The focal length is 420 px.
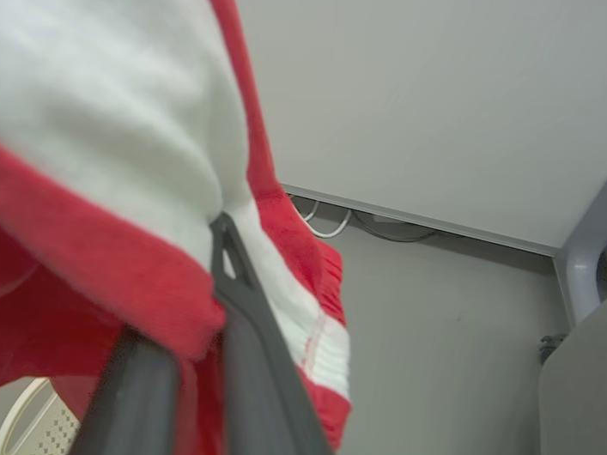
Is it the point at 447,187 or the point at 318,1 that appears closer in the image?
the point at 318,1

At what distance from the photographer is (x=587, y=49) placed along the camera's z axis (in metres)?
0.553

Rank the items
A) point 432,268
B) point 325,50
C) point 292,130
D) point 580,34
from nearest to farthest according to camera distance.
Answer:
point 580,34 < point 325,50 < point 292,130 < point 432,268

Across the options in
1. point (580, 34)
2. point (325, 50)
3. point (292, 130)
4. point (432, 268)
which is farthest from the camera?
point (432, 268)

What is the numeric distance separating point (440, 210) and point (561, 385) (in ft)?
1.093

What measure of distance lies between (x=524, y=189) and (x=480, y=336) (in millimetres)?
231

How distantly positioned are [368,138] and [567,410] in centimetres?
42.2

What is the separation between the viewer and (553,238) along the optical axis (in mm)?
745

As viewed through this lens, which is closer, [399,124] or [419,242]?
[399,124]

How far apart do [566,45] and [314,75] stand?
307mm

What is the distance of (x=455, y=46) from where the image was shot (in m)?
0.581

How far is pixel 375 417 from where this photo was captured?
0.595m

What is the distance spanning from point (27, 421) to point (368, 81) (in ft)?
1.988

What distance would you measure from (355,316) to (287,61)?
0.413 m

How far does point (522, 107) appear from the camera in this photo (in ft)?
2.020

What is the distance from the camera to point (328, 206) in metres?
0.884

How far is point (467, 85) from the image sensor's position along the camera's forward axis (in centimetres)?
61.1

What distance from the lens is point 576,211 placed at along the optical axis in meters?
0.703

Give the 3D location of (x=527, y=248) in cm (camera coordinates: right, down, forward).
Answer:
(35.4, 3.2, 76.9)

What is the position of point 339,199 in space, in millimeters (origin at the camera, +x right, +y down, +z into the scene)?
(62, -52, 795)

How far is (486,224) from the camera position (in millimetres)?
757

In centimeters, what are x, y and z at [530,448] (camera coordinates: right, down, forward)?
(27.7, 27.5, 59.9)

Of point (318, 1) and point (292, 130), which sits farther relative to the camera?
point (292, 130)
